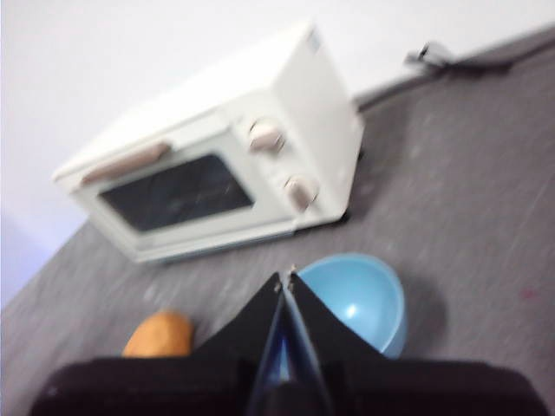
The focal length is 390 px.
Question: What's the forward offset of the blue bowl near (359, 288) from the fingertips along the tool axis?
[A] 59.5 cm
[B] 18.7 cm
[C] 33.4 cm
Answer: [B]

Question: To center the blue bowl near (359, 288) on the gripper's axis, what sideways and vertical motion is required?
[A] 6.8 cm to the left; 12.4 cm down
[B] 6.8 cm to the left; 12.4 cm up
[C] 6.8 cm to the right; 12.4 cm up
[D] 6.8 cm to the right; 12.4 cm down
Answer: [D]

